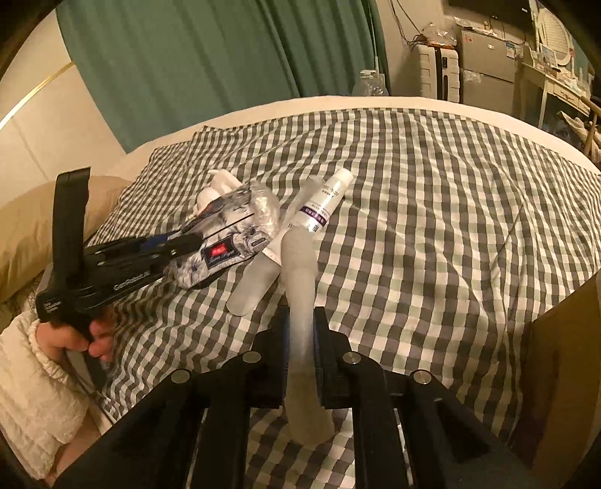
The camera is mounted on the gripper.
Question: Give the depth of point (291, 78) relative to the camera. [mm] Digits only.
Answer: 1684

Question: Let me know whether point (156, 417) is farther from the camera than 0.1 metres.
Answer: no

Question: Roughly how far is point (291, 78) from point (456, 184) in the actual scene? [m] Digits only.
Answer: 2.13

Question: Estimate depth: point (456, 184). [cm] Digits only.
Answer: 20

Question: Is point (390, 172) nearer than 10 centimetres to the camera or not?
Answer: no

